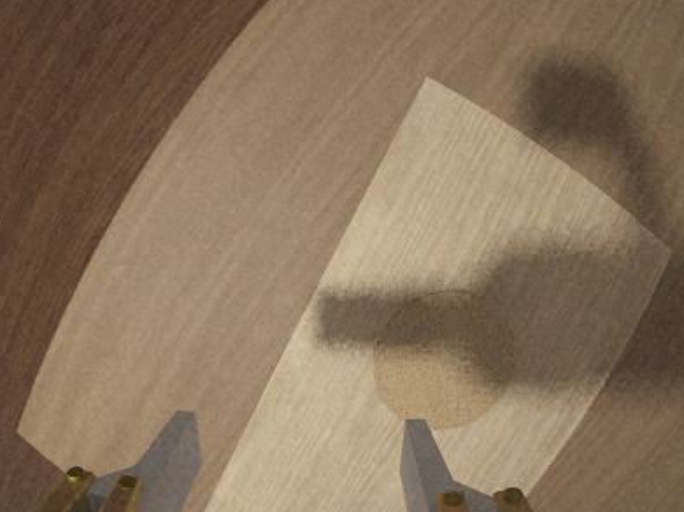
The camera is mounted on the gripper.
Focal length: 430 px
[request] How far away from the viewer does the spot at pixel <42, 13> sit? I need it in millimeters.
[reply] 941 mm
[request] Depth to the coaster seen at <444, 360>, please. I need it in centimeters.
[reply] 25.2 cm
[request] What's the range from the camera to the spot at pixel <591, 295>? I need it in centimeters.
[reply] 25.3 cm
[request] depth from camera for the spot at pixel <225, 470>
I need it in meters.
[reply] 0.264 m
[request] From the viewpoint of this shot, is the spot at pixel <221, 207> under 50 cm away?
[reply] yes
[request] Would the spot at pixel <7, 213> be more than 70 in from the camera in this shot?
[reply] no
